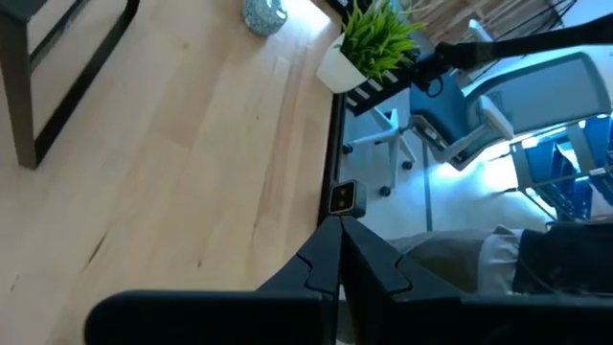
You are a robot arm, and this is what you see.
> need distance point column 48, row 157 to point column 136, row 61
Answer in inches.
5.2 in
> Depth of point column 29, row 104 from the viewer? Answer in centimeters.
16.5 cm
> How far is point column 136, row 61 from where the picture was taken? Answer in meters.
0.327 m
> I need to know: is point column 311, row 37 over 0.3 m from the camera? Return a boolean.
true
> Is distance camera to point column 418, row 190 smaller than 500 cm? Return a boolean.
true
